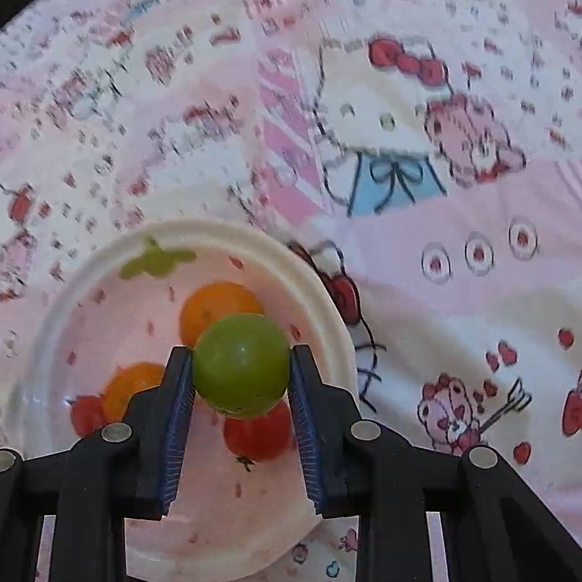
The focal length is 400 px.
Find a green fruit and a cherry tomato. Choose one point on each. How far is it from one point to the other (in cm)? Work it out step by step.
Green fruit: at (241, 359), depth ~ 11.1 cm
Cherry tomato: at (258, 440), depth ~ 16.3 cm
Gap in the image plane ~ 5.3 cm
Depth gap = 16.3 - 11.1 = 5.2 cm
Total distance = sqrt(gap in the image plane**2 + depth gap**2) = sqrt(5.3**2 + 5.2**2) = 7.4 cm
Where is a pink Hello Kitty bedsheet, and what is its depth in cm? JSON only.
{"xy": [496, 103], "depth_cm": 17.3}
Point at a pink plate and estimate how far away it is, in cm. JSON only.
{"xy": [233, 518], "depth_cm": 16.5}
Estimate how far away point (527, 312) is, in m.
0.134
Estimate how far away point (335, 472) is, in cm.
6.6
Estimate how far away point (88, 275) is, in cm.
23.5
